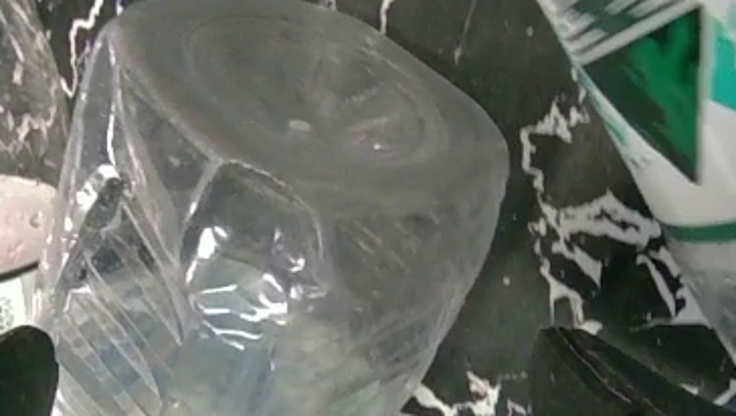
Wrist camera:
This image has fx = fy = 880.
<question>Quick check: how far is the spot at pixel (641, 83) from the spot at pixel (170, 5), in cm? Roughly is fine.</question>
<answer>9 centimetres</answer>
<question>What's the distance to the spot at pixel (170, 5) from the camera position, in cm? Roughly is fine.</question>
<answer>15 centimetres</answer>
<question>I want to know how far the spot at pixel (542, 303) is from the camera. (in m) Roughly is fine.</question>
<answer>0.17 metres</answer>
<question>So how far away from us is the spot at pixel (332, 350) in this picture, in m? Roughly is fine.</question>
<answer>0.12 metres</answer>
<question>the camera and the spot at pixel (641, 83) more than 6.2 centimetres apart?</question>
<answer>Yes</answer>
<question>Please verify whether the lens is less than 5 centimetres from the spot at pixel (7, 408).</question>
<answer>No</answer>
